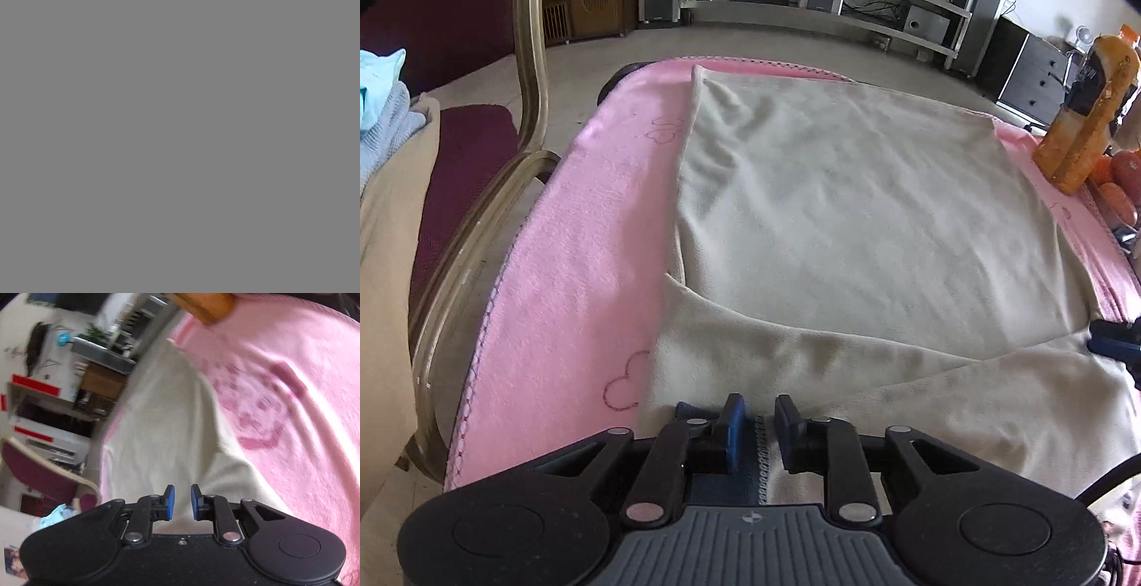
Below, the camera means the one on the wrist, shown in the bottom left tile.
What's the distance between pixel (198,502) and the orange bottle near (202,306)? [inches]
Best guess: 11.6 inches.
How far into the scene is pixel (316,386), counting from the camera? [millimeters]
Maybe 109 millimeters.
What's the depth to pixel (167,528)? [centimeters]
It's 21.0 centimeters away.
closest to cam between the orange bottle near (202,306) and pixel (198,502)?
Pixel (198,502), it seems.
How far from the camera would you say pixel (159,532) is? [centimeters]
Looks like 22.0 centimeters.
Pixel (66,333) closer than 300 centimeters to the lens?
Yes
